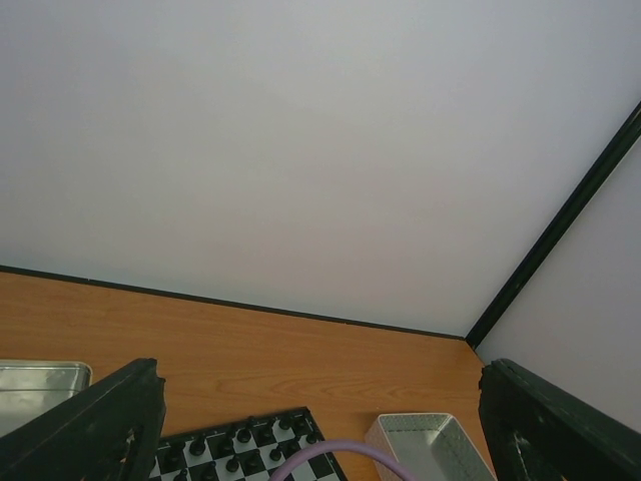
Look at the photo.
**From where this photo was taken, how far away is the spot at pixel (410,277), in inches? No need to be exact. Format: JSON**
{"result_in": 36}

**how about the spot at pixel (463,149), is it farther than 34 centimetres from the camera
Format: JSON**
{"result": true}

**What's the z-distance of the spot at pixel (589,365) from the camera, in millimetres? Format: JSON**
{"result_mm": 828}

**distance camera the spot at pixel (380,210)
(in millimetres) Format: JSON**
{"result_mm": 793}

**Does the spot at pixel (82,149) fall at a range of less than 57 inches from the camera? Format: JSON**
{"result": true}

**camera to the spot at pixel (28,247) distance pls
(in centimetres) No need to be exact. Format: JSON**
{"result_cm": 65}

